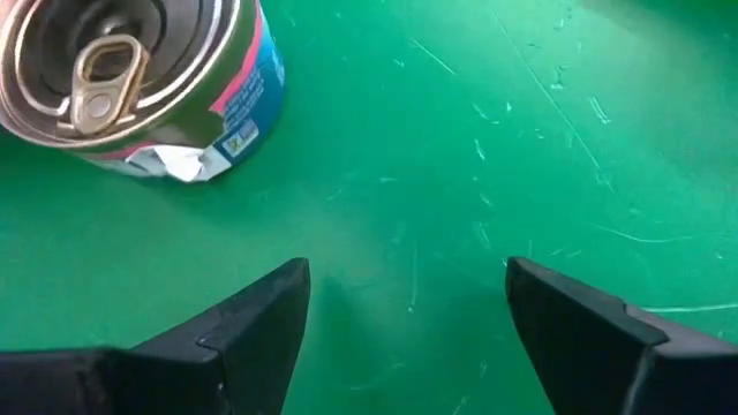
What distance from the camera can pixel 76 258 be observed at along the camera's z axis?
14.0 centimetres

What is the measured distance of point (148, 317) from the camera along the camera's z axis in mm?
129

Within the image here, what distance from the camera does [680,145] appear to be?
0.121 meters

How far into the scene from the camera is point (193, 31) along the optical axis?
0.336ft

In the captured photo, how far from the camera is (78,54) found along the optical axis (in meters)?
0.109

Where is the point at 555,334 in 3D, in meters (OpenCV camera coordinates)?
(0.040, 0.028, 0.081)

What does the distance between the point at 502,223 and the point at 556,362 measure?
5.0 centimetres

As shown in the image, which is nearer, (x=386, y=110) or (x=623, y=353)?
(x=623, y=353)

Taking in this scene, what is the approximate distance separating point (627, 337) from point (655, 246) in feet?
0.225

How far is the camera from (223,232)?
0.135 metres

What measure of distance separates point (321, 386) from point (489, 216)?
0.248 ft

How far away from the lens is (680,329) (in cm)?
6.4

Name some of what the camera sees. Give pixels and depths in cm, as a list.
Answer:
- mat (408,174): 13.2 cm
- torn label (186,161): 12.1 cm

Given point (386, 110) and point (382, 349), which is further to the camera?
point (386, 110)

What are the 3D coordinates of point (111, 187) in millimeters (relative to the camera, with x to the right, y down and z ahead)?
(-105, -9, 149)

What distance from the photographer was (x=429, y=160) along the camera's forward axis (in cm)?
13.2

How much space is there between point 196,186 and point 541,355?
0.421ft

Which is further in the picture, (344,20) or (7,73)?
(344,20)
